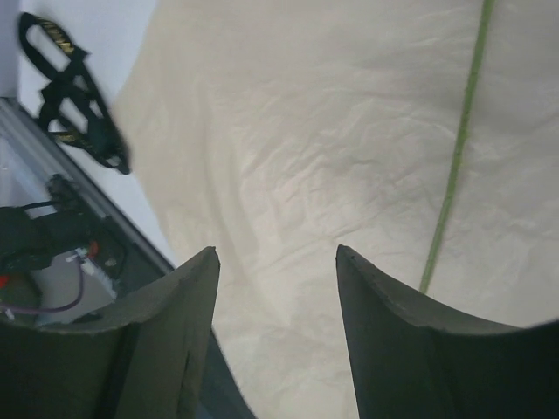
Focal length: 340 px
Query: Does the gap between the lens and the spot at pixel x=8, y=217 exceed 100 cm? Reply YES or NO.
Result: NO
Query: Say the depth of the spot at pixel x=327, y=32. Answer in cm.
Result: 25.5
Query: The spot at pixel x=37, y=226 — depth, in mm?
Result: 460
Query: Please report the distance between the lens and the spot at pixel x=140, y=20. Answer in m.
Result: 0.363
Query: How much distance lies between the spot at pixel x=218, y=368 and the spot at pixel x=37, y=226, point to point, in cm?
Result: 31.3
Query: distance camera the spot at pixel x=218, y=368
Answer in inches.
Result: 17.5
